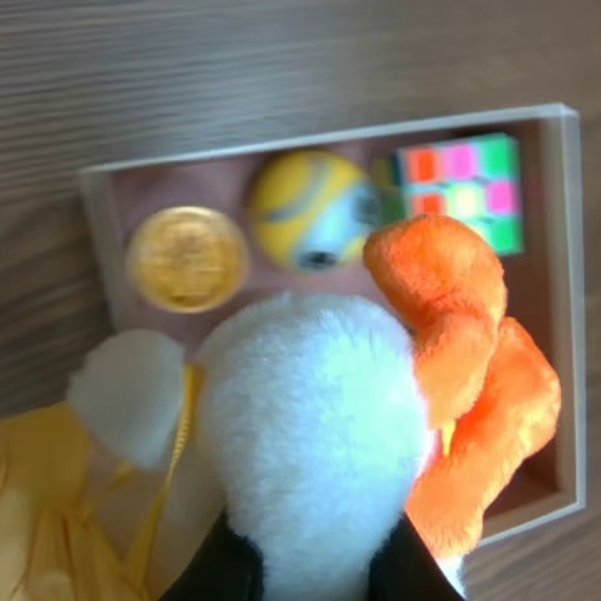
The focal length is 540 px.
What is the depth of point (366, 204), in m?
0.241
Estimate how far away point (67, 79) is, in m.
0.248
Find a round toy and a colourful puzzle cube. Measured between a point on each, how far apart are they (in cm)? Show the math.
Round toy: pixel (314, 207), depth ≈ 23.5 cm
Colourful puzzle cube: pixel (453, 177), depth ≈ 24.8 cm
Offset in the image plane ≈ 6.5 cm
Depth offset = 24.8 − 23.5 = 1.3 cm
Total distance = √(offset in the image plane² + depth offset²) = √(6.5² + 1.3²) = 6.6 cm
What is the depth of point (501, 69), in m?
0.308
